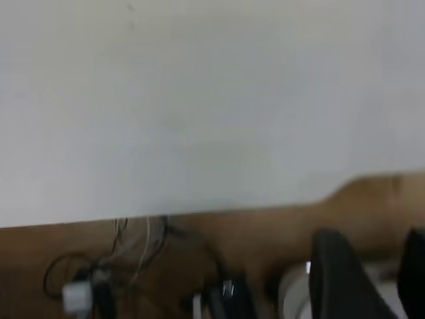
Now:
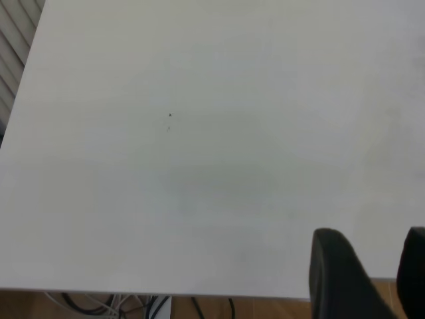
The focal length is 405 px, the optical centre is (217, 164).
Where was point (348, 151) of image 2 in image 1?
[345, 30]
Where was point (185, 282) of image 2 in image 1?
[181, 199]
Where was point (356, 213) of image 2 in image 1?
[354, 105]
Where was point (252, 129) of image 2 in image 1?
[232, 16]
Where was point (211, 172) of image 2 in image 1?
[192, 77]
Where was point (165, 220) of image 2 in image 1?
[150, 138]
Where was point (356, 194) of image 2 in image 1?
[353, 82]
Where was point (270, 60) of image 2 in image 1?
out of view
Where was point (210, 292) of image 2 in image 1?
[207, 205]
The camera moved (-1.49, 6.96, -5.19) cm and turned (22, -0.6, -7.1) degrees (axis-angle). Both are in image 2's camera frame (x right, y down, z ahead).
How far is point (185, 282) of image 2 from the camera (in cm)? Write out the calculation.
Match in image 1: (181, 199)
Lens distortion: small
Without the rotation = (181, 199) rotated by (-22, 0.6, 7.1) degrees = (166, 364)
Shift in y = 364 - 282 = 82 px
Pixels from centre = 364 - 164 = 200 px
Depth = (focal length * move down - pixels from centre * move ahead) / shift = (405 * 6.96 - 200 * (-5.19)) / 82 = (2818.8 - (-1038)) / 82 = 3856.8 / 82 = 47.0 cm
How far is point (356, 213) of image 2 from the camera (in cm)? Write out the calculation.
Match in image 1: (354, 105)
Lens distortion: small
Without the rotation = (354, 105) rotated by (-22, 0.6, 7.1) degrees = (359, 281)
Shift in y = 281 - 213 = 68 px
Pixels from centre = 281 - 164 = 117 px
Depth = (focal length * move down - pixels from centre * move ahead) / shift = (405 * 6.96 - 117 * (-5.19)) / 68 = (2818.8 - (-607.23)) / 68 = 3426.03 / 68 = 50.4 cm
